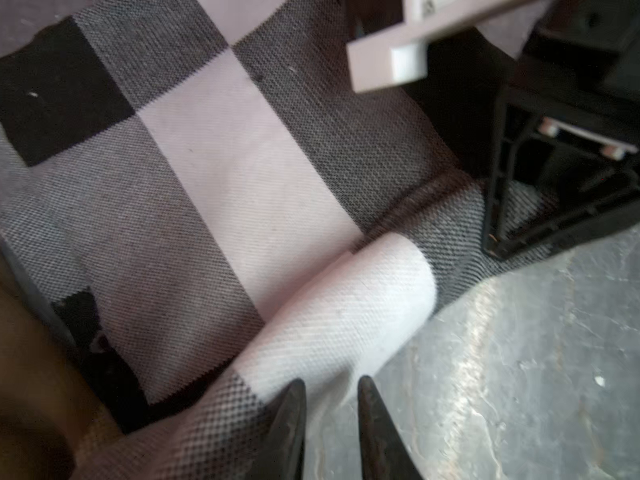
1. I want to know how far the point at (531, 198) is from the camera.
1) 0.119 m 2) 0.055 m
1
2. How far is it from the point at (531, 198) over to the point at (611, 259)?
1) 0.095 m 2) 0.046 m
1
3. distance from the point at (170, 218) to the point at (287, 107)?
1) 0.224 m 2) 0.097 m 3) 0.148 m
2
